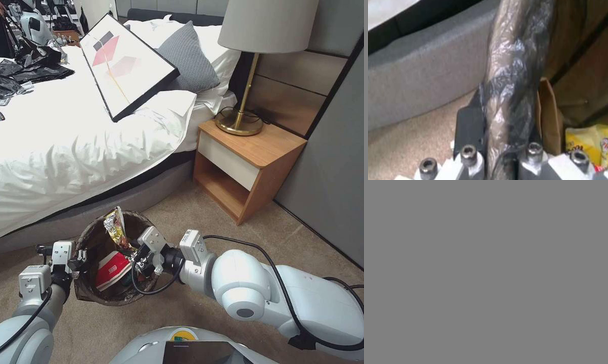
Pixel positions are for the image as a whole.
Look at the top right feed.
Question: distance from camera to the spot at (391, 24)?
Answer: about 375 mm

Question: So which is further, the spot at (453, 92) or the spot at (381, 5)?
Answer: the spot at (453, 92)

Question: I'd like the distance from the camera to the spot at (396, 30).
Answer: about 389 mm

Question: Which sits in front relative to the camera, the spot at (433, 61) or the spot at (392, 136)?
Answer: the spot at (433, 61)

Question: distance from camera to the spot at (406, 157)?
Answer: about 505 mm

